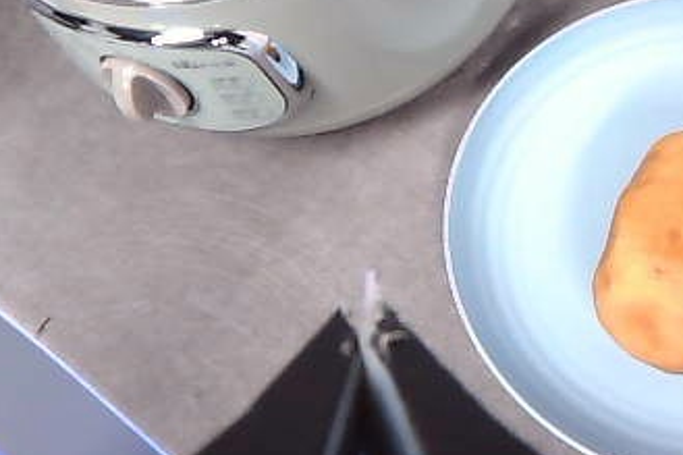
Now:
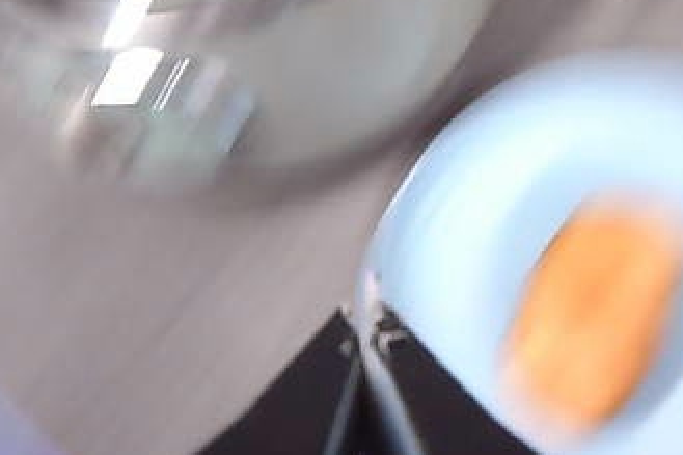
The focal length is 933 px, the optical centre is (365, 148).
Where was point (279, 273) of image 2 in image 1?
[350, 221]
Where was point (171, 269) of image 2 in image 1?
[240, 222]
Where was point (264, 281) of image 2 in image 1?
[335, 230]
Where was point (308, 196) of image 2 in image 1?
[374, 140]
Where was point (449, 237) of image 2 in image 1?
[524, 176]
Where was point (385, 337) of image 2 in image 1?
on the gripper
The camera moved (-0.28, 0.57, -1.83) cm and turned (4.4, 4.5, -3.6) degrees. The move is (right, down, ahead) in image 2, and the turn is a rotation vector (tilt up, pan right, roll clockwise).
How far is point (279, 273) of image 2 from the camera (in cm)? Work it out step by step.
Same point in image 1: (350, 221)
Lens distortion: small
Without the rotation = (350, 221) rotated by (-4.4, -4.5, 3.6) degrees = (269, 291)
Disparity in y = 291 - 273 = 18 px
Pixels from centre = 291 - 148 = 143 px
Depth = (focal length * move down - pixels from centre * move ahead) / disparity = (933 * 0.57 - 143 * (-1.83)) / 18 = (531.81 - (-261.69)) / 18 = 793.5 / 18 = 44.1 cm
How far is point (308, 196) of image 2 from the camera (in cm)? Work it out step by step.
Same point in image 1: (374, 140)
Lens distortion: small
Without the rotation = (374, 140) rotated by (-4.4, -4.5, 3.6) degrees = (299, 210)
Disparity in y = 210 - 196 = 14 px
Pixels from centre = 210 - 148 = 62 px
Depth = (focal length * move down - pixels from centre * move ahead) / disparity = (933 * 0.57 - 62 * (-1.83)) / 14 = (531.81 - (-113.46)) / 14 = 645.27 / 14 = 46.1 cm
